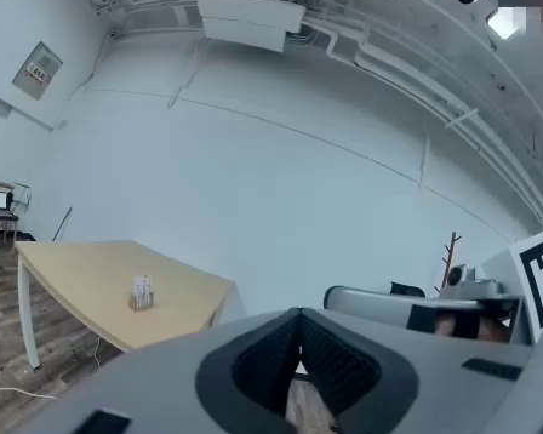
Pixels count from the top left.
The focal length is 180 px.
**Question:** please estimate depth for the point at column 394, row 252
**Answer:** 1.41 m

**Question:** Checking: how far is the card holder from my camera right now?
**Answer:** 0.64 m

